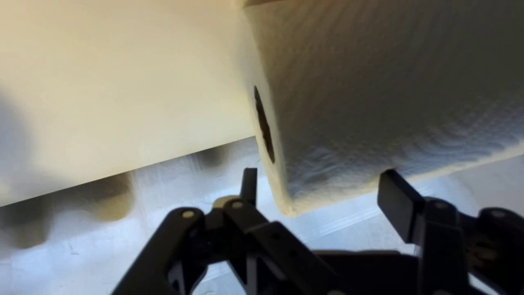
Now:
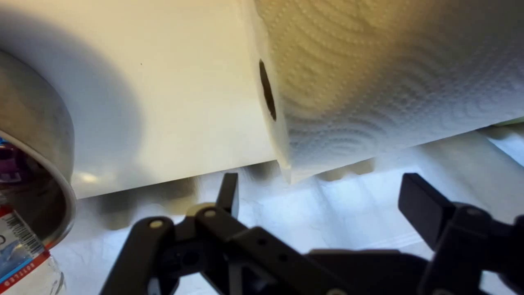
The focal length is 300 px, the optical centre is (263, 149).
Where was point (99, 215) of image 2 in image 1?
[2, 229]
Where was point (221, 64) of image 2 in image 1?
[131, 33]
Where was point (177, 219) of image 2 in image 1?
[110, 226]
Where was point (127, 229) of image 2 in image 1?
[43, 245]
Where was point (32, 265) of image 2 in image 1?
out of view
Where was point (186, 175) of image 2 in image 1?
[115, 171]
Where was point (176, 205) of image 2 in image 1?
[107, 208]
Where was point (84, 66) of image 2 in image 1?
out of view
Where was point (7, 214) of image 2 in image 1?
out of view
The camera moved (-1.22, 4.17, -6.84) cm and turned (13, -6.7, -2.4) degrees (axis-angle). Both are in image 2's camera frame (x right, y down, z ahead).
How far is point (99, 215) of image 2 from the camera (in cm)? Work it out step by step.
Match in image 1: (2, 229)
Lens distortion: small
With the camera's turn undone = (2, 229) rotated by (-13, 6.7, 2.4) degrees = (36, 286)
Parallax in y = 286 − 215 = 71 px
Pixels from centre = 286 − 149 = 137 px
Depth = (focal length × move down − pixels from centre × move ahead) ÷ parallax = (300 × 4.17 − 137 × (-6.84)) ÷ 71 = (1251 − (-937.08)) ÷ 71 = 2188.08 ÷ 71 = 30.8 cm
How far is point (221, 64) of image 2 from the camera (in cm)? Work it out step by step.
Match in image 1: (131, 33)
Lens distortion: small
With the camera's turn undone = (131, 33) rotated by (-13, 6.7, 2.4) degrees = (180, 105)
Parallax in x = 180 − 221 = -41 px
Pixels from centre = 180 − 263 = -83 px
Depth = (focal length × move right − pixels from centre × move ahead) ÷ parallax = (300 × (-1.22) − (-83) × (-6.84)) ÷ (-41) = (-366 − 567.72) ÷ (-41) = -933.72 ÷ (-41) = 22.8 cm
